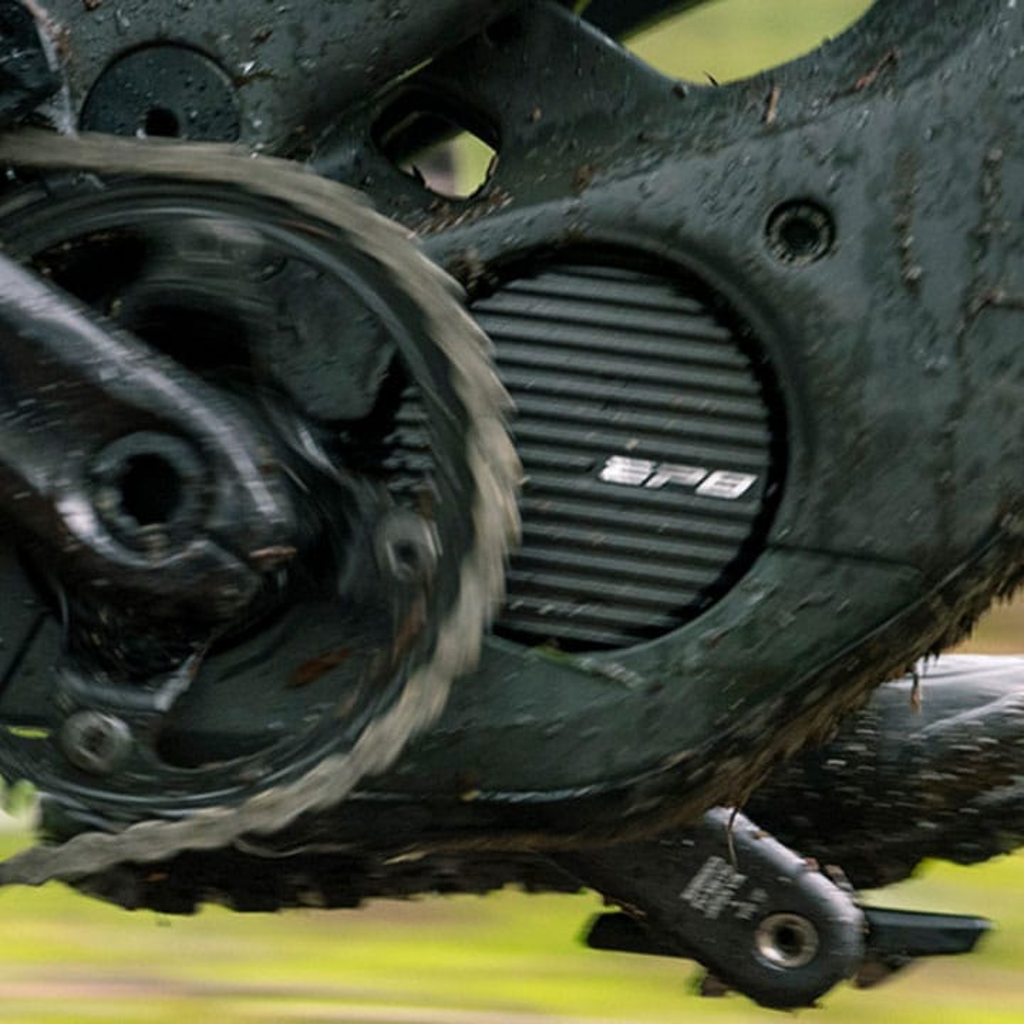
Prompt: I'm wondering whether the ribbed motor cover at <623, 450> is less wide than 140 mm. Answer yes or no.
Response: yes

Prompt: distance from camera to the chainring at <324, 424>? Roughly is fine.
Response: 823 mm

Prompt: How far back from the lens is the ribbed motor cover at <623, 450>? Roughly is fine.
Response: 819 mm

